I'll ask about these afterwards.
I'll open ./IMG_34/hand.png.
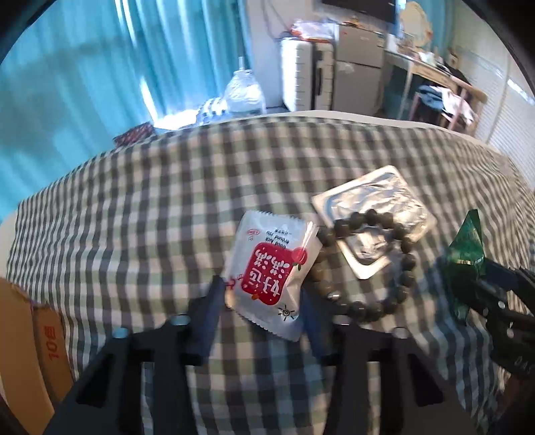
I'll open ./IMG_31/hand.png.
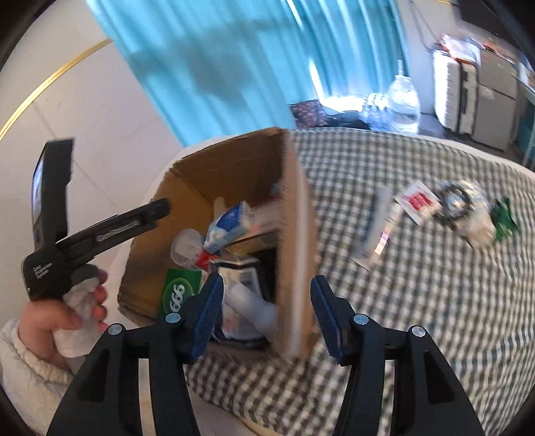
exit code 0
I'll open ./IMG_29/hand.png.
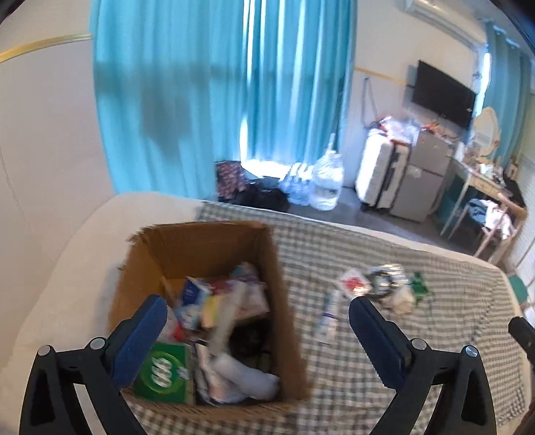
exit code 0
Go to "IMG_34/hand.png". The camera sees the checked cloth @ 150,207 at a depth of 146 mm.
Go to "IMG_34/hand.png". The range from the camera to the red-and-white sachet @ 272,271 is 108 mm.
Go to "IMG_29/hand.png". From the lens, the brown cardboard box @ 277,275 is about 296 mm away.
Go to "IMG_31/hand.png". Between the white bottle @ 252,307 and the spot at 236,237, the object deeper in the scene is the spot at 236,237.
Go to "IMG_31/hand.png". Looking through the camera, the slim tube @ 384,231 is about 270 mm away.
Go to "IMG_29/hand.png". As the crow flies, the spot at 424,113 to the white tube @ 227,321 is 2194 mm.
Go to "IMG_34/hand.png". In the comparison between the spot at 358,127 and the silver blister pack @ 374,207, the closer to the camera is the silver blister pack @ 374,207.
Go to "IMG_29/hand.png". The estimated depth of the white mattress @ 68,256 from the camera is 405 mm.
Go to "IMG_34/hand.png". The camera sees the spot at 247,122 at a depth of 174 mm.
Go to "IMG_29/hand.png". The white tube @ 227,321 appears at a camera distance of 296 mm.
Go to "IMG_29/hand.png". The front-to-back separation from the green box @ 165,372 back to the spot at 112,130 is 407 mm.
